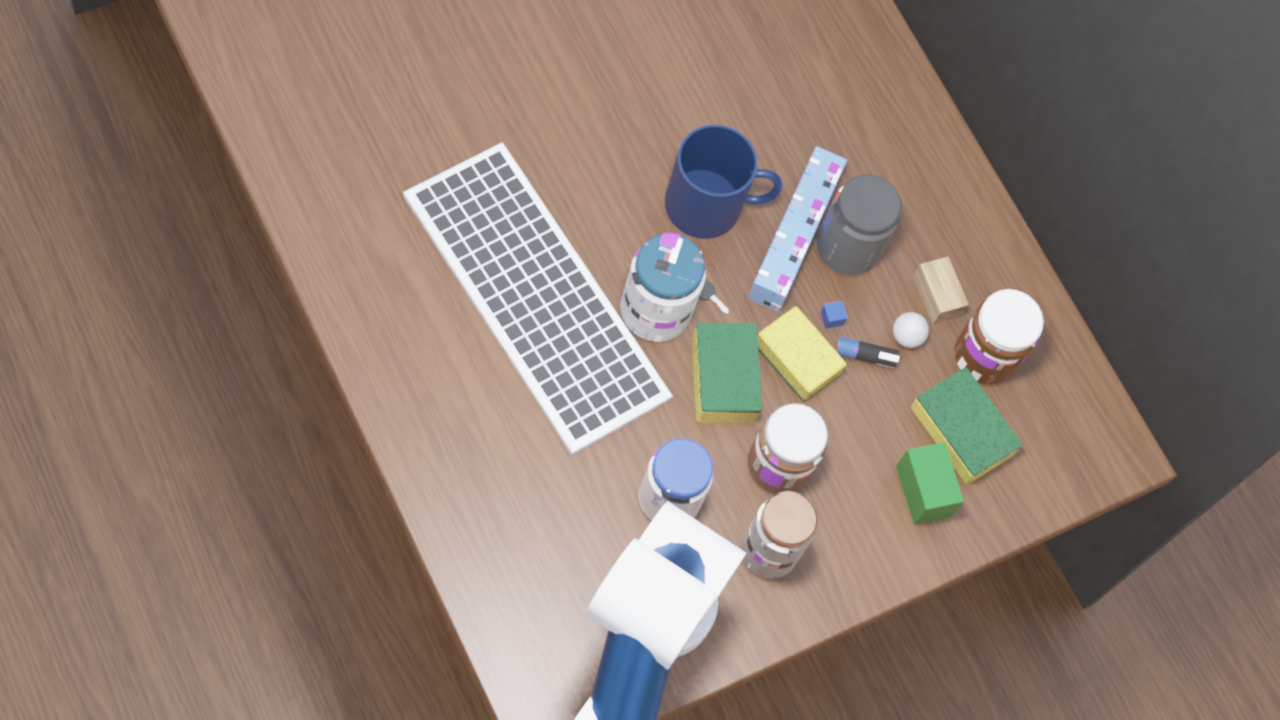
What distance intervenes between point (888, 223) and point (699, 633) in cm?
49.5

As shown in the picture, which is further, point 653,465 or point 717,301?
point 717,301

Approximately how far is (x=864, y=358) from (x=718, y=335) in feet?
0.56

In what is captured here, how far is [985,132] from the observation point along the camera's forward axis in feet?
9.25

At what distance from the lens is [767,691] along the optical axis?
3.00m

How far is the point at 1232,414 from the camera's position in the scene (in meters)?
2.52

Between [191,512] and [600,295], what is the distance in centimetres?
95.3

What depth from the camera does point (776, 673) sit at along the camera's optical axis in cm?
301.3

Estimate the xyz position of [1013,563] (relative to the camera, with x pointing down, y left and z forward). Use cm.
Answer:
(30.5, -56.0, 312.4)

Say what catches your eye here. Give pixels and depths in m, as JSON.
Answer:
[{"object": "sponge", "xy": [966, 425], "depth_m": 2.289}, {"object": "jar", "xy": [859, 224], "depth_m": 2.272}]

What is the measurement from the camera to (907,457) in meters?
2.25

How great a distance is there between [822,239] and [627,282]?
243mm

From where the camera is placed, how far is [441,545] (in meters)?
2.20

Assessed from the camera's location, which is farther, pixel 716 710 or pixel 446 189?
pixel 716 710

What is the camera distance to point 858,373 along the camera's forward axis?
2.33 m

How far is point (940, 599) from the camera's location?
3088 mm

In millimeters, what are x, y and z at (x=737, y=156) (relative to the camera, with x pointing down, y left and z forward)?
(-229, -110, 2344)

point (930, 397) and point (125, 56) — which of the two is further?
point (125, 56)
